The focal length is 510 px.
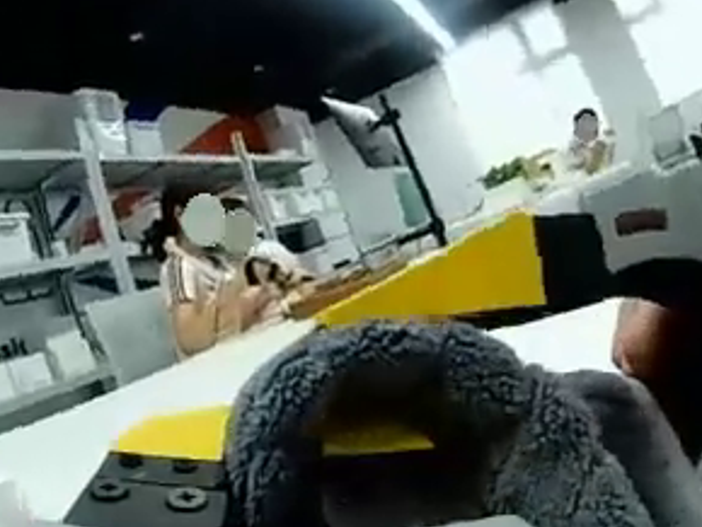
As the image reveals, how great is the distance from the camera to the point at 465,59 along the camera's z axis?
18.894 ft

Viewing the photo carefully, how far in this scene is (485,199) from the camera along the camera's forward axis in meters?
3.522

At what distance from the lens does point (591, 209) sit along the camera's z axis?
135 millimetres

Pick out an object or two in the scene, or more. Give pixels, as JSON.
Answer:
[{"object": "fluffy grey towel", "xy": [449, 433]}]

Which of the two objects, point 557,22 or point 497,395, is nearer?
point 497,395

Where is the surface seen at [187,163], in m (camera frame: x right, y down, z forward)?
(-1.078, -0.656, 3.225)

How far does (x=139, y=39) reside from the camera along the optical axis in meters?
3.044

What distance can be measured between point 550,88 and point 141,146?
4.519 m

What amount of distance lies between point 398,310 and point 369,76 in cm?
587.5

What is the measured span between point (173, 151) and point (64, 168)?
1629 mm

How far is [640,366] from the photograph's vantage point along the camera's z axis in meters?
0.175

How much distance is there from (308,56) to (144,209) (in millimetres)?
2251

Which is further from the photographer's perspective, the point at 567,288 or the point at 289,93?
the point at 289,93

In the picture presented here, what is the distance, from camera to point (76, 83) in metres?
3.077

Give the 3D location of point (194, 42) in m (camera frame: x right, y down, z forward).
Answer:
(-1.137, -1.633, 3.416)

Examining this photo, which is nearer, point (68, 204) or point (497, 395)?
point (497, 395)

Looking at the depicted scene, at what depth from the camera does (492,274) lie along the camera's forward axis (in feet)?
0.471

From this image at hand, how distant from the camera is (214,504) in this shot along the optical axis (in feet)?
0.244
